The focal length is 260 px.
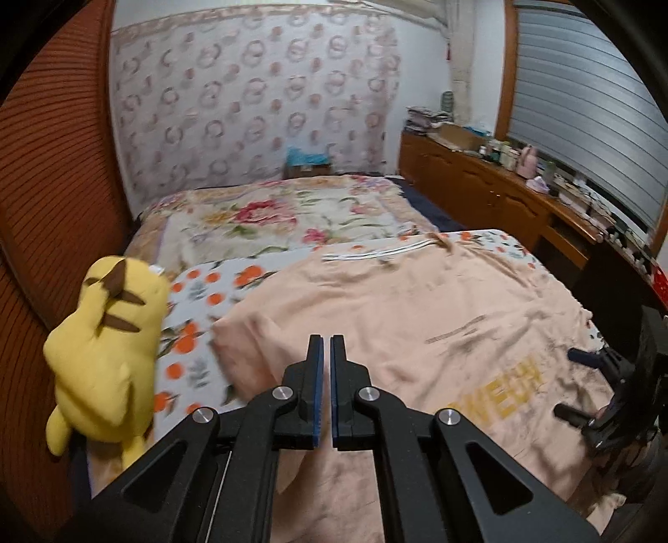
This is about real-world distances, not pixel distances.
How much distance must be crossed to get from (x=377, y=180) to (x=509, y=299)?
1.24m

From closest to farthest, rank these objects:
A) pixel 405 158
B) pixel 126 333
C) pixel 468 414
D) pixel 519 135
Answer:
pixel 468 414 → pixel 126 333 → pixel 519 135 → pixel 405 158

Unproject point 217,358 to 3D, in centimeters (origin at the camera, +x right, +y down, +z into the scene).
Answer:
(-11.4, 7.9, 24.1)

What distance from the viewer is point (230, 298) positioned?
0.30 m

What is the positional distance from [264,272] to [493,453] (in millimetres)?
328

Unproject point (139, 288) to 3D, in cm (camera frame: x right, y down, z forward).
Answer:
(-37.4, 1.4, 41.3)

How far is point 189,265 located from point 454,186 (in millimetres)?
1720

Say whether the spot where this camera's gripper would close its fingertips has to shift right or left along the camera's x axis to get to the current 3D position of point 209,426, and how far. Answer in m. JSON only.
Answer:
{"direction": "left", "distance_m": 0.033}

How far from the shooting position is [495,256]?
38.4cm

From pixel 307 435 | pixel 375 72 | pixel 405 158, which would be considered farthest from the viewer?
pixel 405 158

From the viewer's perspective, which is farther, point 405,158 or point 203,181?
point 405,158

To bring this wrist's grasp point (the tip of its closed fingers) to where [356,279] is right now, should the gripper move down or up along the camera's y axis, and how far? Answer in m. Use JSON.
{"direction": "up", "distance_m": 0.037}

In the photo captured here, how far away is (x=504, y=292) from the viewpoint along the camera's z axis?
1.073ft

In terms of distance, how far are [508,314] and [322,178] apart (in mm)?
1253

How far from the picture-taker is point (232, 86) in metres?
1.36

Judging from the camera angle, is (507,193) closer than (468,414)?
No

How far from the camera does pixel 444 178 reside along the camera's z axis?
1.67 meters

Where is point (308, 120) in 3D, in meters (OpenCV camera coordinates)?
(-0.151, -1.239, 1.717)

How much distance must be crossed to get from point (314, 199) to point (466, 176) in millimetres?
1100

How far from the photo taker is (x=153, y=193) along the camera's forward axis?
5.351 ft

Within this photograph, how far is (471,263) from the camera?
0.38m

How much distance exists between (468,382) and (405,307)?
0.389 feet

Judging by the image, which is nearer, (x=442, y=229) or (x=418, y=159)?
(x=442, y=229)

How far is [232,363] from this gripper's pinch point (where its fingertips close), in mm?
145

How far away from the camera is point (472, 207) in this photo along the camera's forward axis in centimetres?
149.2

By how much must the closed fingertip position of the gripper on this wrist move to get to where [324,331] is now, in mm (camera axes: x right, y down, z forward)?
(-4, 18, 139)

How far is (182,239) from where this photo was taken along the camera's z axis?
2.779 ft
